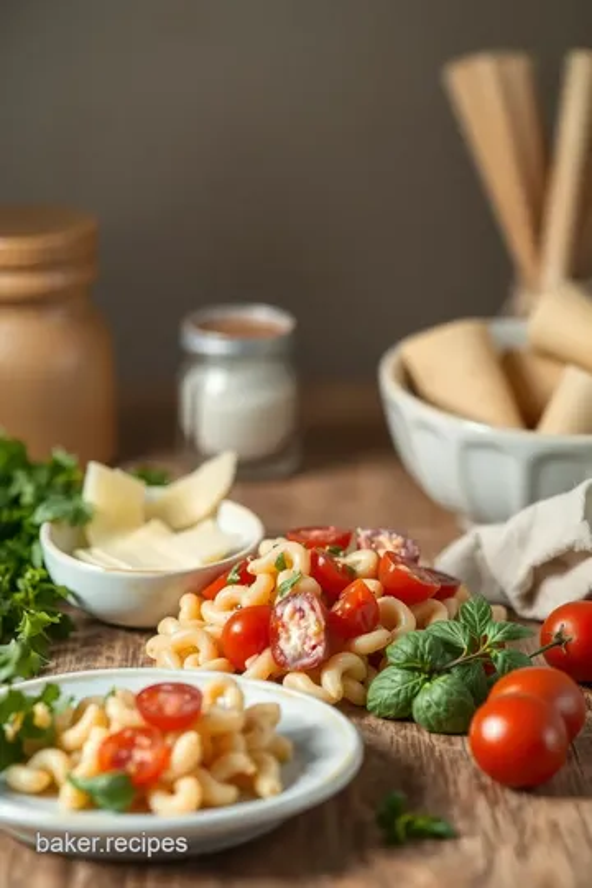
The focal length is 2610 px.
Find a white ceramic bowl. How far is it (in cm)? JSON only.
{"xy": [138, 584], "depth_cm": 134.5}
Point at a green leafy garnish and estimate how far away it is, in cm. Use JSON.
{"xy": [448, 668], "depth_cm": 126.0}
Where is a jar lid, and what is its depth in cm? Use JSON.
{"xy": [237, 331], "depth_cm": 164.5}
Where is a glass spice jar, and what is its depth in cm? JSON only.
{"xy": [240, 388], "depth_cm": 161.2}
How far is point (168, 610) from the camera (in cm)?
135.9
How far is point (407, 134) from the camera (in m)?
1.739
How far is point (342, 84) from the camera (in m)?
1.726
